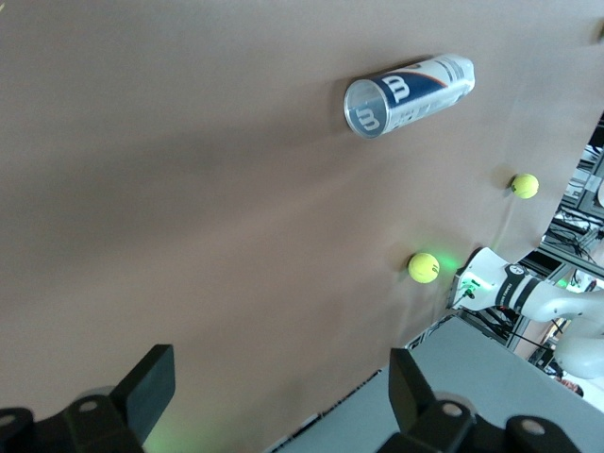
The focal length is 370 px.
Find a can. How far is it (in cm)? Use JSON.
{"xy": [382, 103], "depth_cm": 46.3}
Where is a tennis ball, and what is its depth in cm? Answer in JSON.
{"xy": [422, 266], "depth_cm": 79.0}
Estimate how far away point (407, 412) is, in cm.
12.4
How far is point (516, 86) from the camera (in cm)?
79.9
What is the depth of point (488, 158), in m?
0.87
